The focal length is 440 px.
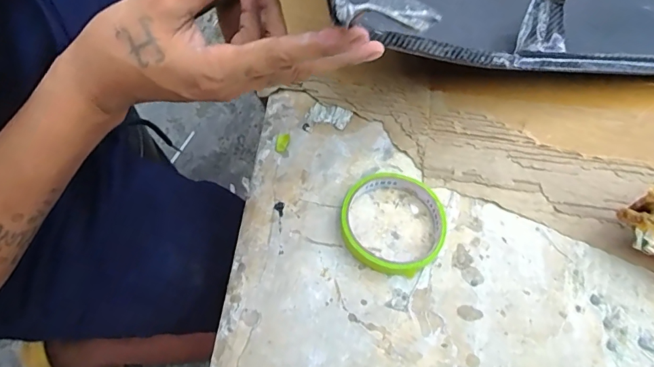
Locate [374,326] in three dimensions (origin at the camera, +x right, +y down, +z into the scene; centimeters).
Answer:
(3.7, 11.4, 34.8)

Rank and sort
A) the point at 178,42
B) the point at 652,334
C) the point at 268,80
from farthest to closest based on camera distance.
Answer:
the point at 652,334, the point at 268,80, the point at 178,42

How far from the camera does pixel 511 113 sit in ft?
1.42

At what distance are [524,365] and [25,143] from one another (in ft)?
1.23

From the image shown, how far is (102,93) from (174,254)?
19.5cm

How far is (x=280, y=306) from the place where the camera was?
0.35 m

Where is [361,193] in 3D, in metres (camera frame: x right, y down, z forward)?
(0.031, 0.009, 0.395)

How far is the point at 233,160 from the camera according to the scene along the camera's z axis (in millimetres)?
1018

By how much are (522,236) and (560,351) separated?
9.6 centimetres

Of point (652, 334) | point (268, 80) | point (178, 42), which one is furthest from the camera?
point (652, 334)

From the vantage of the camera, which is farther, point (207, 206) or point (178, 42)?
point (207, 206)

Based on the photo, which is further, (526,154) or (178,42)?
(526,154)

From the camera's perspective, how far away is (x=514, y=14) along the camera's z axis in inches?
16.56

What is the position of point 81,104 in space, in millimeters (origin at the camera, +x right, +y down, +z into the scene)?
(-144, -46, 258)

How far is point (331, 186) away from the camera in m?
0.40

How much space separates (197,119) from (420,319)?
0.85 meters

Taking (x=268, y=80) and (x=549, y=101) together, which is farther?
(x=549, y=101)

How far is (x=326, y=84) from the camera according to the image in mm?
437

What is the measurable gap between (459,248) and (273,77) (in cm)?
21.9

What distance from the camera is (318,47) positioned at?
236 millimetres

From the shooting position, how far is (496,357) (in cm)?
34.1

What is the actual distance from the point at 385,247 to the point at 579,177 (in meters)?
0.19

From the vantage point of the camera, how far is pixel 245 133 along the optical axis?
41.06 inches
